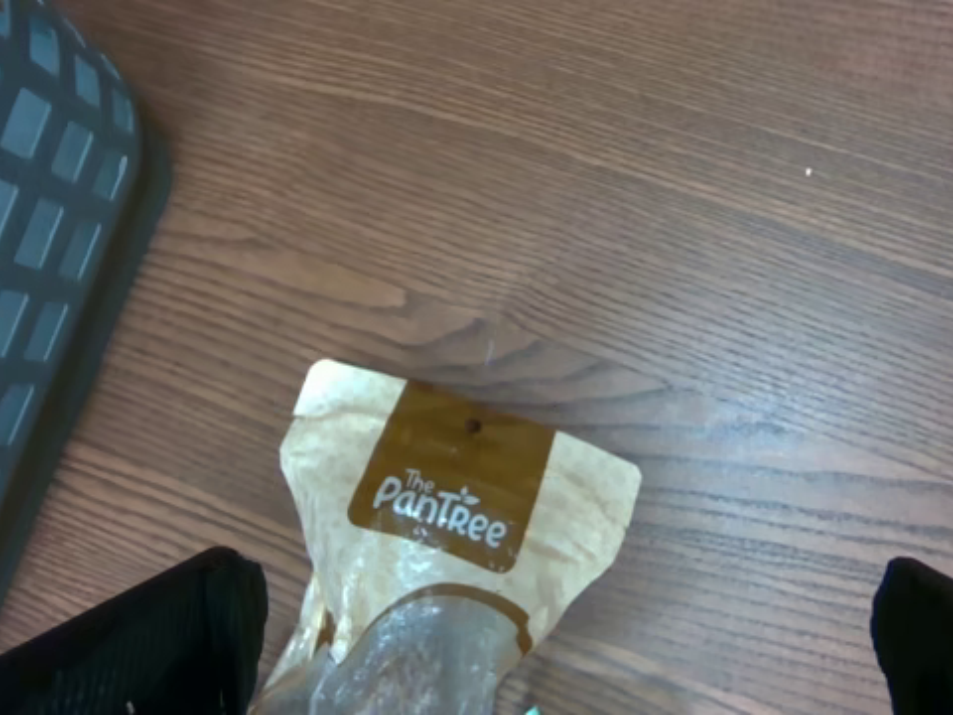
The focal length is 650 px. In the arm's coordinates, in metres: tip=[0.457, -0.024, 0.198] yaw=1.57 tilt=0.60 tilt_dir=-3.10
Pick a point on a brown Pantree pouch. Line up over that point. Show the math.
Brown Pantree pouch: at (465, 507)
Going straight down, the gripper lands at: (570, 501)
Offset right in the image ≈ -0.040 m
Offset up in the image ≈ -0.002 m
Image right, in the arm's axes = (cos(yaw), sin(yaw)) = (cos(1.57), sin(1.57)) = (0.001, 1.000)
Image up, in the arm's axes = (-sin(yaw), cos(yaw)) = (-1.000, 0.001)
Move = offset right × image right + offset up × image up = -0.040 × (0.001, 1.000) + (-0.002) × (-1.000, 0.001) = (0.002, -0.040) m
Goal = tip + move = (0.457, -0.024) + (0.002, -0.040) = (0.459, -0.064) m
Length of the move = √(0.002² + (-0.040)²) = 0.040 m
Already lined up (within 0.02 m)? 0.040 ≥ 0.02, so no
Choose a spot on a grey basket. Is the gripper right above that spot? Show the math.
Grey basket: at (40, 201)
Going straight down, the gripper lands at: (570, 501)
Offset right in the image ≈ -0.196 m
Offset up in the image ≈ 0.108 m
Image right, in the arm's axes = (cos(yaw), sin(yaw)) = (cos(1.57), sin(1.57)) = (0.001, 1.000)
Image up, in the arm's axes = (-sin(yaw), cos(yaw)) = (-1.000, 0.001)
Move = offset right × image right + offset up × image up = -0.196 × (0.001, 1.000) + 0.108 × (-1.000, 0.001) = (-0.108, -0.196) m
Goal = tip + move = (0.457, -0.024) + (-0.108, -0.196) = (0.349, -0.220) m
Length of the move = √((-0.108)² + (-0.196)²) = 0.224 m
Lined up (within 0.02 m)? 0.224 ≥ 0.02, so no
